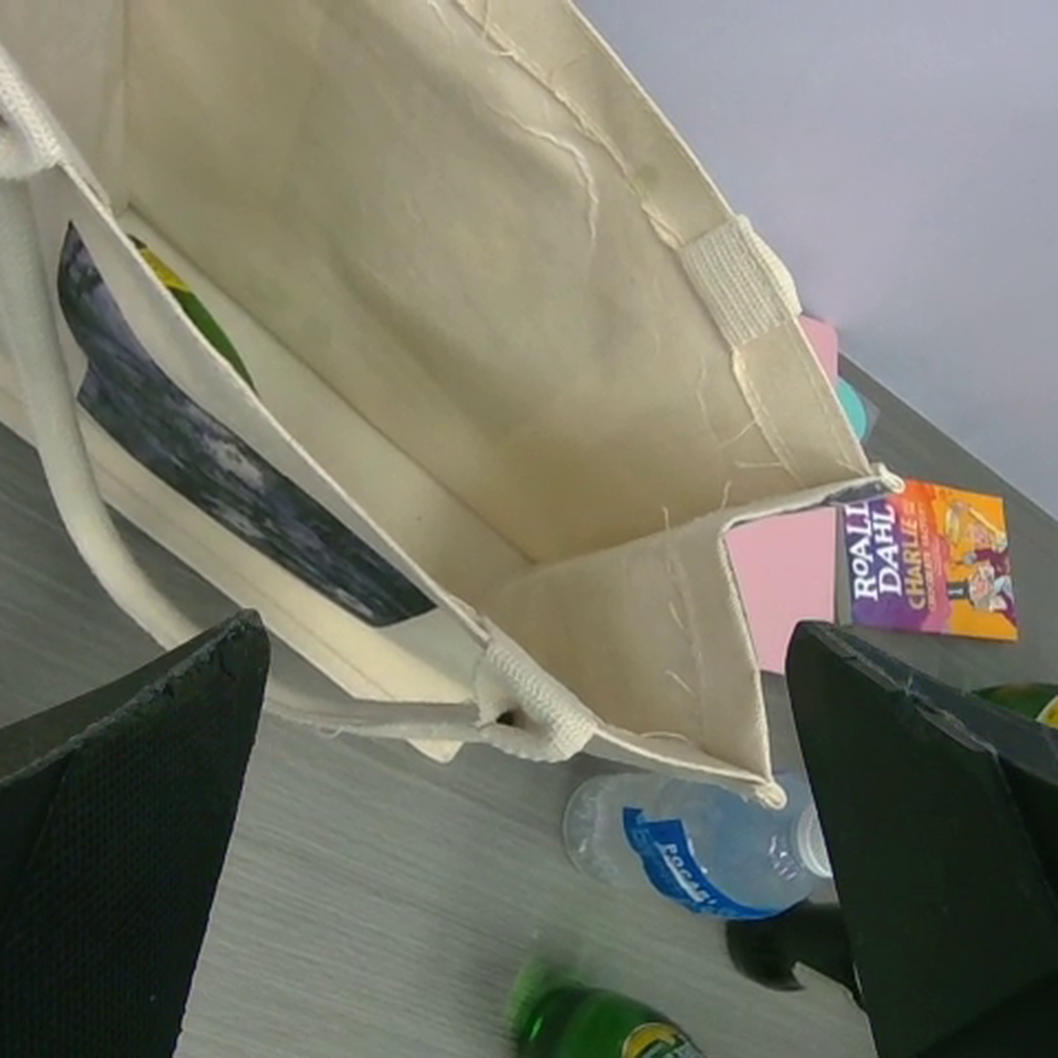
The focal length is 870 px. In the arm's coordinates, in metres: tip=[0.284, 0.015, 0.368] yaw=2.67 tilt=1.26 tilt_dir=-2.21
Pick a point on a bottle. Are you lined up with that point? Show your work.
Bottle: at (726, 858)
Spot straight below the gripper: (231, 775)
Error right in the image ≈ 0.198 m
Error up in the image ≈ -0.040 m
Image right, in the arm's axes = (cos(yaw), sin(yaw)) = (cos(2.67), sin(2.67)) = (-0.891, 0.454)
Image up, in the arm's axes = (-sin(yaw), cos(yaw)) = (-0.454, -0.891)
Move = error right * image right + error up * image up = 0.198 * (-0.891, 0.454) + (-0.040) * (-0.454, -0.891) = (-0.158, 0.126) m
Goal = tip + move = (0.284, 0.015) + (-0.158, 0.126) = (0.126, 0.141) m
Length of the move = sqrt((-0.158)^2 + 0.126^2) = 0.202 m
Lined up (within 0.02 m)? 0.202 >= 0.02, so no
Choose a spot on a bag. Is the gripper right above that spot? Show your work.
Bag: at (369, 292)
Spot straight below the gripper: (231, 775)
Error right in the image ≈ 0.025 m
Error up in the image ≈ 0.234 m
Image right, in the arm's axes = (cos(yaw), sin(yaw)) = (cos(2.67), sin(2.67)) = (-0.891, 0.454)
Image up, in the arm's axes = (-sin(yaw), cos(yaw)) = (-0.454, -0.891)
Move = error right * image right + error up * image up = 0.025 * (-0.891, 0.454) + 0.234 * (-0.454, -0.891) = (-0.129, -0.197) m
Goal = tip + move = (0.284, 0.015) + (-0.129, -0.197) = (0.155, -0.182) m
Length of the move = sqrt((-0.129)^2 + (-0.197)^2) = 0.235 m
Lined up (within 0.02 m)? 0.235 >= 0.02, so no
